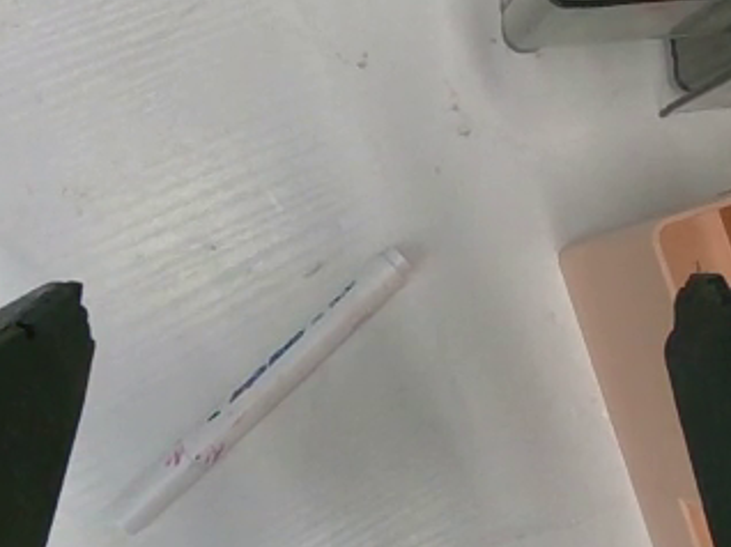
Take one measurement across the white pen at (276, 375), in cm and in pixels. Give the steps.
Actual span ≈ 12.5 cm
Edges: (119, 524), (406, 255)
Span in the image = √((406 - 119)² + (524 - 255)²) = 393 px
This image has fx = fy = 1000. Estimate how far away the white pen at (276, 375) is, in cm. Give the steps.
Distance = focal length × actual span / span in the image = 1000 × 12.5 / 393 = 31.8 cm
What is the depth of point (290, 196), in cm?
33.6
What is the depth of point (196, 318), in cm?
32.7
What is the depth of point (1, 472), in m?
0.115
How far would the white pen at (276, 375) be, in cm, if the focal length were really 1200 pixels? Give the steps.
Distance = focal length × actual span / span in the image = 1200 × 12.5 / 393 = 38.2 cm
